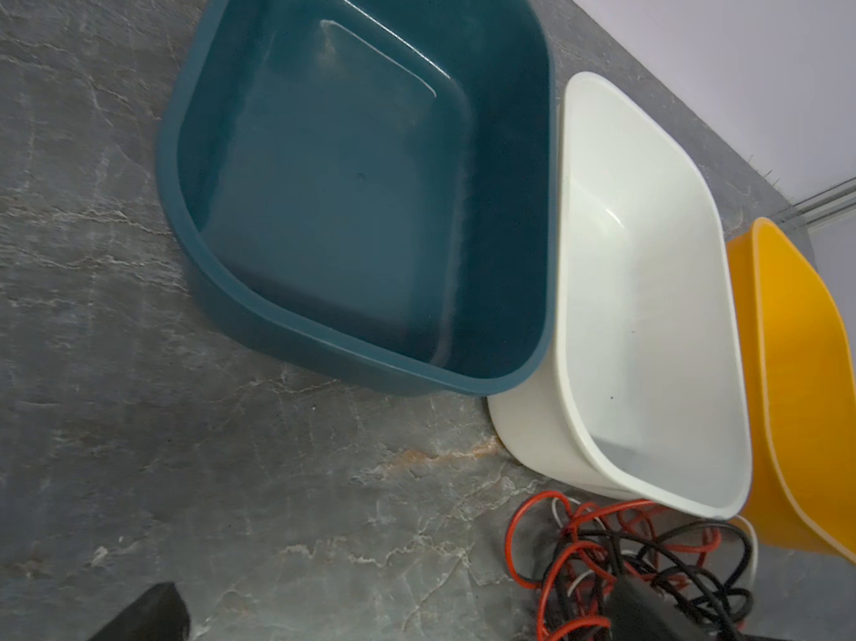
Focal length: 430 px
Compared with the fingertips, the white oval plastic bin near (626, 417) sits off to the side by 17.3 centimetres right.
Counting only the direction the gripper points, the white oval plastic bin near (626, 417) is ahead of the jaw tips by 19.3 centimetres.
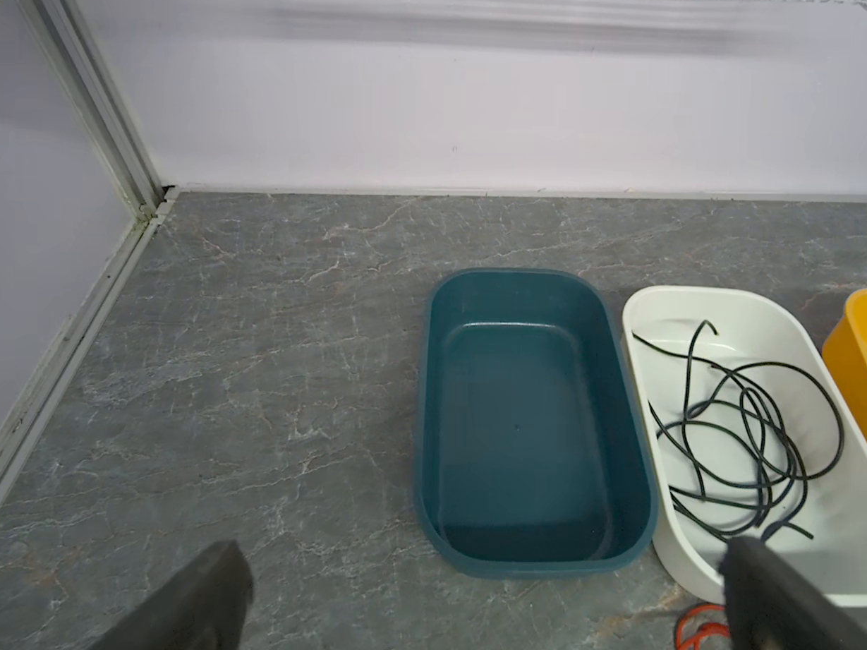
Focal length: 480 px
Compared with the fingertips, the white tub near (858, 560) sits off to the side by 27.3 centimetres right.
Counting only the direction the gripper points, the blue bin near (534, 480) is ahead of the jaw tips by 22.1 centimetres.
